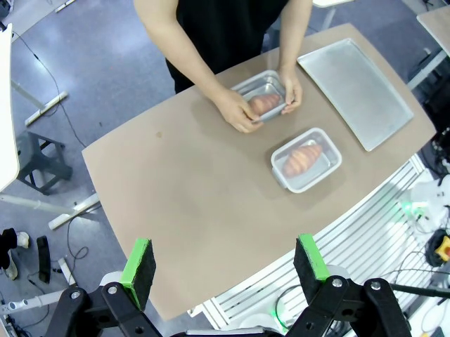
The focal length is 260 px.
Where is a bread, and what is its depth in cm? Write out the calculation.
Position in the image: (302, 158)
Opposite edges: (296, 148), (307, 170)
Size in the image = sqrt((307 - 296)^2 + (170 - 148)^2) = 25 px
Physical size: about 7.1 cm
Depth = focal length * physical size / size in the image = 260 * 7.1 / 25 = 73.8 cm
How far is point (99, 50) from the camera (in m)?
1.948
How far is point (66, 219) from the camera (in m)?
1.556
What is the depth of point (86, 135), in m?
1.745
